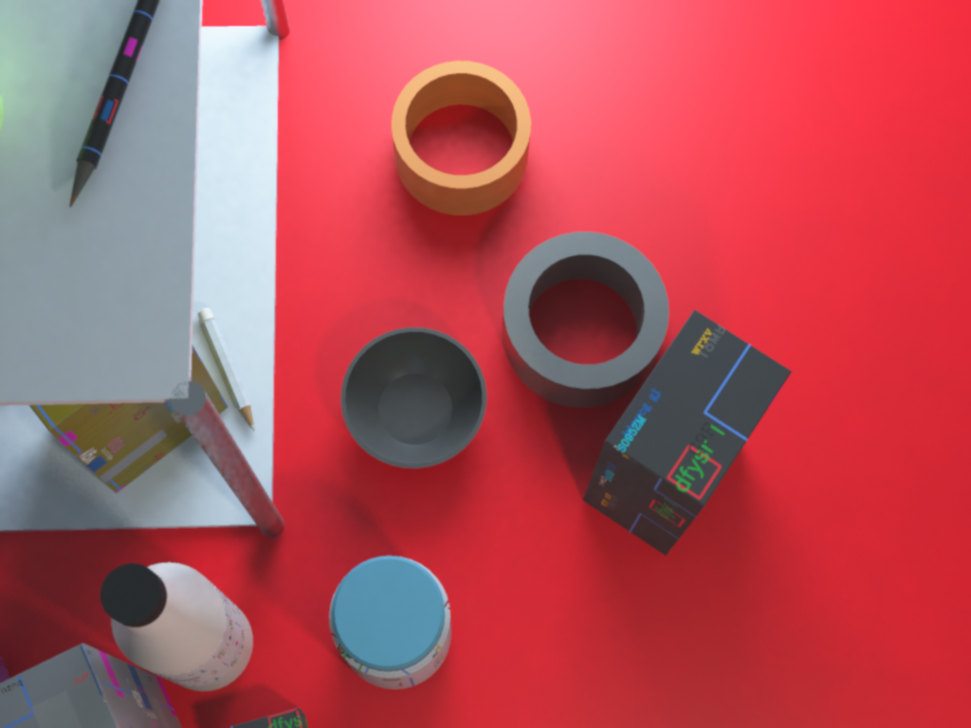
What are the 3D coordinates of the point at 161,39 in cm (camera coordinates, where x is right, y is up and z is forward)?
(-15.8, 15.9, 74.6)

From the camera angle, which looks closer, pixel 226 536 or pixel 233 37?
pixel 226 536

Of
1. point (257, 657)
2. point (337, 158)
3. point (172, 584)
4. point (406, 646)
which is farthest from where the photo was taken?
point (337, 158)

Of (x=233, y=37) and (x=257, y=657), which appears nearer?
(x=257, y=657)

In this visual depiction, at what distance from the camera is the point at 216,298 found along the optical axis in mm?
1037

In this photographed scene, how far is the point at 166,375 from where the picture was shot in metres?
0.697

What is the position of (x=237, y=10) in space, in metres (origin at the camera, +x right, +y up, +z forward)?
(-0.180, 0.256, 1.106)

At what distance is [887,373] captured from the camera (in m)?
1.035

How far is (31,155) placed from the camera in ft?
2.386

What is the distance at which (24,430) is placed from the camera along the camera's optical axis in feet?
3.310

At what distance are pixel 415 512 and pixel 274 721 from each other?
16.5cm

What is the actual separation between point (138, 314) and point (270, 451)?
0.313 metres

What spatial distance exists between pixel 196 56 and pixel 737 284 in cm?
45.0

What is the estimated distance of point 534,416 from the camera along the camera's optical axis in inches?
40.26

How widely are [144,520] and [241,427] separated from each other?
0.087 m

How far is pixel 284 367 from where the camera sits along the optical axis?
103.0cm

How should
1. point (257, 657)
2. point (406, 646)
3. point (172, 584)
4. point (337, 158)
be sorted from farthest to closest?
1. point (337, 158)
2. point (257, 657)
3. point (406, 646)
4. point (172, 584)

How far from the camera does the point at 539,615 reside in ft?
3.231

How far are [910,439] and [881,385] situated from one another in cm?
4.1

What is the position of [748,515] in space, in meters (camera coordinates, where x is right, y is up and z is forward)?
(0.174, -0.100, 1.005)

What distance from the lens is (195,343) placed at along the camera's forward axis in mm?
1028

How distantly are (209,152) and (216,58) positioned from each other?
7.3 cm
